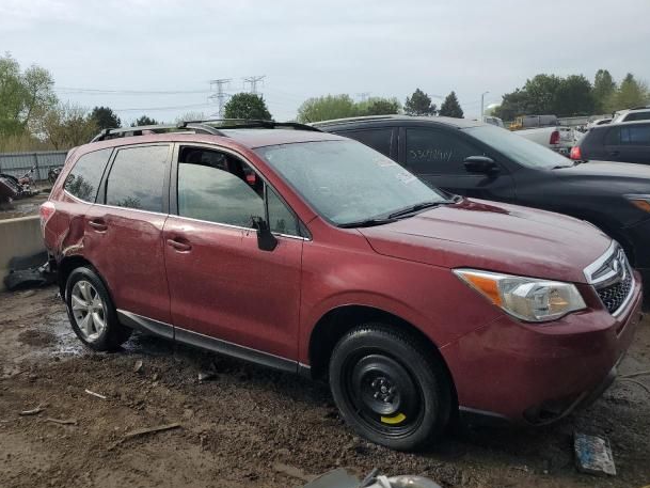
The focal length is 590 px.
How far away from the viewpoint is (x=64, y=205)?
4999 mm

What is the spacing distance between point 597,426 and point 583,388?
83cm

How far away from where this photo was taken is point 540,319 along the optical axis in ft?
9.06

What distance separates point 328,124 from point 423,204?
3592mm

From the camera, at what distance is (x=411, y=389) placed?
10.1ft

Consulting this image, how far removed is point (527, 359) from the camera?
8.93 feet

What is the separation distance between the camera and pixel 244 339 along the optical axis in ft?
12.2

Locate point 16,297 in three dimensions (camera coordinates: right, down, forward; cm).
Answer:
(-365, 63, 693)

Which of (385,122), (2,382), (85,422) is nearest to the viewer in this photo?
(85,422)

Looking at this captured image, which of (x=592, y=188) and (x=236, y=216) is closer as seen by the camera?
(x=236, y=216)

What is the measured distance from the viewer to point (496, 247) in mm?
3027

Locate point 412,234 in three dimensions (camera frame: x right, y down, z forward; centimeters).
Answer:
(48, -5, 321)

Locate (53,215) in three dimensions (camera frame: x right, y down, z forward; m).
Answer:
(-2.34, -0.25, 5.06)

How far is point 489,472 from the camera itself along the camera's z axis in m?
3.04

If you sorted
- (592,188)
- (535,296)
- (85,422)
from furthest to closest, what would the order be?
(592,188) > (85,422) > (535,296)

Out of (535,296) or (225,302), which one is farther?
(225,302)

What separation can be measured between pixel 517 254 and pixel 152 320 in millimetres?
2684

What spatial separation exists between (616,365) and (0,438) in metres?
3.55

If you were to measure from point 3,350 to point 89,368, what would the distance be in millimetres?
1109

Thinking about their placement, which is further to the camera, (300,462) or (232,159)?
(232,159)

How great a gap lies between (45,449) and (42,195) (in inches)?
767

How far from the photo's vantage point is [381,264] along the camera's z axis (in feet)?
10.2

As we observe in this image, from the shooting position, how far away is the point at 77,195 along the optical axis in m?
4.97
